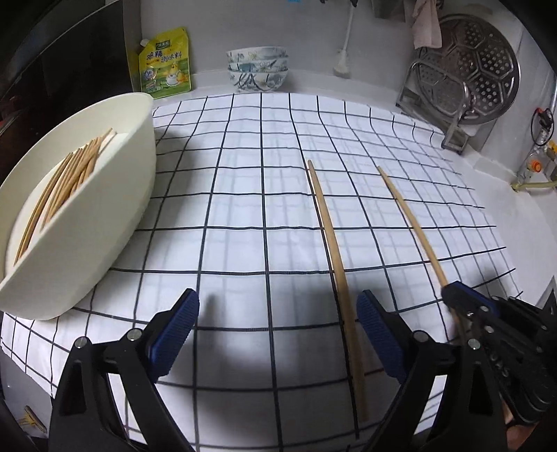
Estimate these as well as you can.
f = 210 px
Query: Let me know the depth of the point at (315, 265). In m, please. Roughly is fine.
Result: 0.15m.
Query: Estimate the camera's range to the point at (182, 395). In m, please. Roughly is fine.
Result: 0.09m.
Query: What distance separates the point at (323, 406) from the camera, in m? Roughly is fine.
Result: 0.09m.
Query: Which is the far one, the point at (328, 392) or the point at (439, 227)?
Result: The point at (439, 227).
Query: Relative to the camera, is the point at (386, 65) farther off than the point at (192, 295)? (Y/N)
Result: Y.
